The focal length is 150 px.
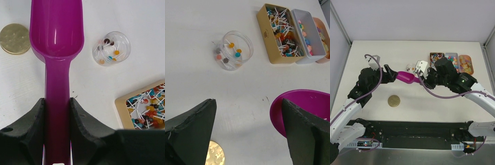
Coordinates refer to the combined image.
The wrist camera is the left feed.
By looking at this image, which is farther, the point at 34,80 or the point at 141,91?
the point at 141,91

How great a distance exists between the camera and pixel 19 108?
0.359 metres

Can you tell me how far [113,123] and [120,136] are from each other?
1.409 ft

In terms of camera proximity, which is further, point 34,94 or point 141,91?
point 141,91

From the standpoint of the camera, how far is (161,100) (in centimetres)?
48.1

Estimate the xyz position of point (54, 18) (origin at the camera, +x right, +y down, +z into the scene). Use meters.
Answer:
(-0.029, -0.066, 0.150)

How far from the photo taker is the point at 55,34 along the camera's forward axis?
0.487 feet

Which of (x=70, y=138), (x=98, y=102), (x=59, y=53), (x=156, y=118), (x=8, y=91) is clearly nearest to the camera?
(x=70, y=138)

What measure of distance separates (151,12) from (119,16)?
0.400 ft

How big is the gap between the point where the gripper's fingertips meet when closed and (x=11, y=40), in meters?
0.296

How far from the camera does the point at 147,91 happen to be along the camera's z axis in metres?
0.479

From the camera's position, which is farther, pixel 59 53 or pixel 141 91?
pixel 141 91

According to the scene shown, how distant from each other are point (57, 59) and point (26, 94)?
0.275 metres

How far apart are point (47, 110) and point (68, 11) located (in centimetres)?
10.3

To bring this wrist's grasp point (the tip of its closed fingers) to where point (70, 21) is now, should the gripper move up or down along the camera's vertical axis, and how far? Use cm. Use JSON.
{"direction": "up", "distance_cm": 8.2}

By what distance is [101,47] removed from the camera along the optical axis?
1.405 ft

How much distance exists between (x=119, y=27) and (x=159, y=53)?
0.527 feet

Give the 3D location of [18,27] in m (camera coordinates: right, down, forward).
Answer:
(-0.168, -0.147, 0.370)

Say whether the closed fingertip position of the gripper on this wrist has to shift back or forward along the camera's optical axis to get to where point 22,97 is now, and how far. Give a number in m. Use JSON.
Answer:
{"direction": "forward", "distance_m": 0.217}

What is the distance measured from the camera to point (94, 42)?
450 mm

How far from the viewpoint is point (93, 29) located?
453 millimetres

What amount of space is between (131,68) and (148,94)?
91 millimetres

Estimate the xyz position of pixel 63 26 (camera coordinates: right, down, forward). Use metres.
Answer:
(-0.020, -0.058, 0.151)

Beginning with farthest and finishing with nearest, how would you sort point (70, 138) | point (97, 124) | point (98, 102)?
point (98, 102) → point (70, 138) → point (97, 124)

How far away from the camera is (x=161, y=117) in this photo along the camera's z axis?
46.7 cm

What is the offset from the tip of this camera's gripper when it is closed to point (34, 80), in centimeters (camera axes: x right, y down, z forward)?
(-10.3, -2.5, 23.2)

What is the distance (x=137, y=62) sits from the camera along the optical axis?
0.493m
